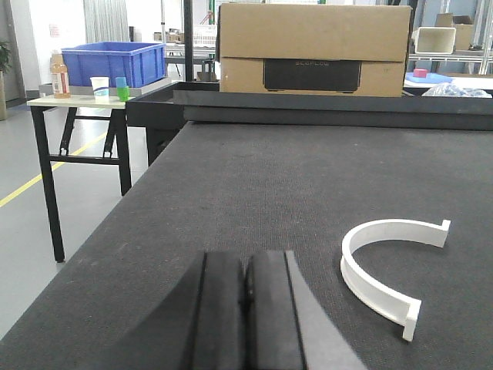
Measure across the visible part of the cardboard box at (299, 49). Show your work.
Physical size: about 45.2 cm
Edges: (219, 48), (406, 51)
Size in pixels = sqrt((406 - 219)^2 + (51 - 48)^2) = 187 px
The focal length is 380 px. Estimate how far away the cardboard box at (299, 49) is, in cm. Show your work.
Distance from the camera = focal length * physical size / size in pixels = 380 * 45.2 / 187 = 91.9 cm
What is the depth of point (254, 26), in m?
0.918
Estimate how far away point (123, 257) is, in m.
0.402
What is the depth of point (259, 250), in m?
0.413
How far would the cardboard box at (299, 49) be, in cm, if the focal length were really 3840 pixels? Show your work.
Distance from the camera = focal length * physical size / size in pixels = 3840 * 45.2 / 187 = 928.2 cm
